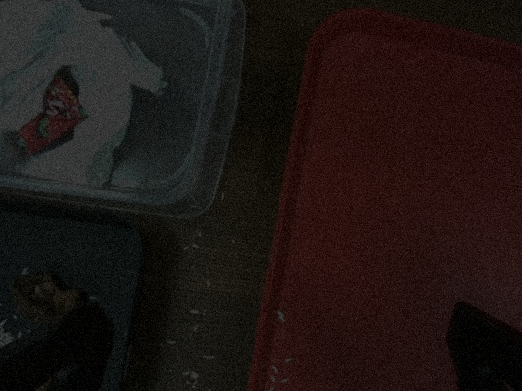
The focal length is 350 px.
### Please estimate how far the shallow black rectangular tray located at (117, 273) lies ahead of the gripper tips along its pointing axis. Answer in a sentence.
Along the tool axis, the shallow black rectangular tray located at (117, 273) sits beyond the tool tip by 139 millimeters.

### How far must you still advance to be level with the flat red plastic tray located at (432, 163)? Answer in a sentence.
The flat red plastic tray located at (432, 163) lies ahead of the gripper tips, along the gripper axis, by 209 millimeters.

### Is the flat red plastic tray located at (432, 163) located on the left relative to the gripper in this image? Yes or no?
No.

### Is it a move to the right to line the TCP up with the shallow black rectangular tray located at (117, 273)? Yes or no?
No.

